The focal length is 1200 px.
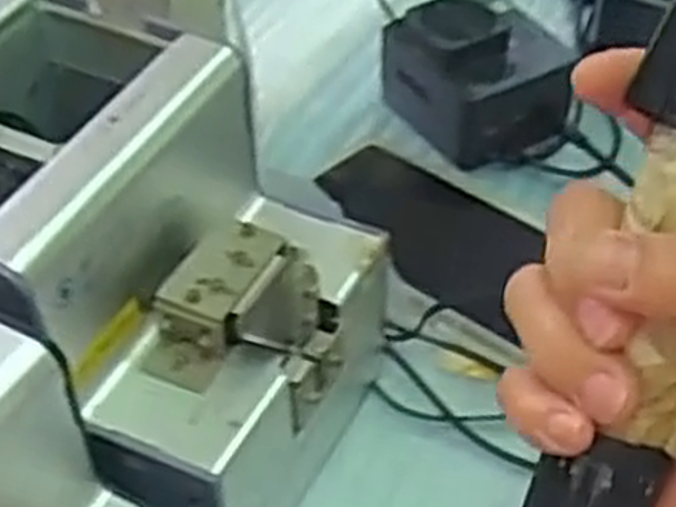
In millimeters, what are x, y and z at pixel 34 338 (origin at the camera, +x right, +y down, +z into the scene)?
(-82, 24, 335)

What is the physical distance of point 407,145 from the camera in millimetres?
609

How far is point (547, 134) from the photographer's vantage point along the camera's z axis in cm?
59.9

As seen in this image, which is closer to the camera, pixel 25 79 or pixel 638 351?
pixel 638 351

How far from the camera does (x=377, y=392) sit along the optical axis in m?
0.499

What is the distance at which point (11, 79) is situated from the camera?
1.550 ft

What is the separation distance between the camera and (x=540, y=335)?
31.7 cm

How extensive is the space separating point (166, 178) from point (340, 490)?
0.136 meters

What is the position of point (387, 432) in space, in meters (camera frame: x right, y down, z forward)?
(0.021, 0.073, 0.486)

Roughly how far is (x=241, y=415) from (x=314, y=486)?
3.22 inches

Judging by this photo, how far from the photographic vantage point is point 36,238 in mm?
359

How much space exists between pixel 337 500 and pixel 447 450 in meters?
0.051

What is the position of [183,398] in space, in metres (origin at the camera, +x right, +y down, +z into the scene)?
(-0.051, 0.048, 0.399)

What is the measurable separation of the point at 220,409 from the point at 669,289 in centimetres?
16.9

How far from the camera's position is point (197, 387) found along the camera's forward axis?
403 mm

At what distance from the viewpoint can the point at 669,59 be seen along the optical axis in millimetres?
305

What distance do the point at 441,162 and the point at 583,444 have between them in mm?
311

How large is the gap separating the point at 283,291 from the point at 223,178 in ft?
0.223

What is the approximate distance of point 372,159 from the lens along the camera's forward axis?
58.8 cm
